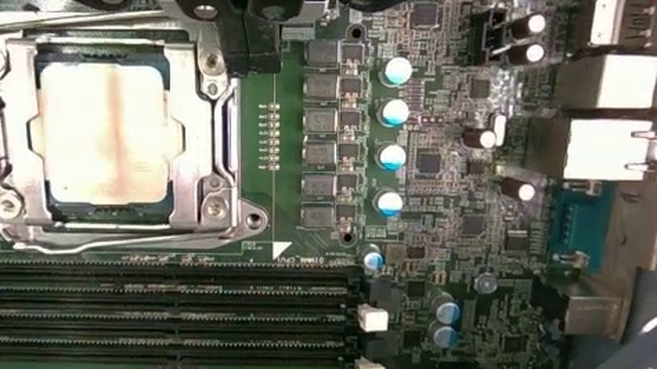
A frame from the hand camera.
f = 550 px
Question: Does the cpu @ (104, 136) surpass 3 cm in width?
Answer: Yes

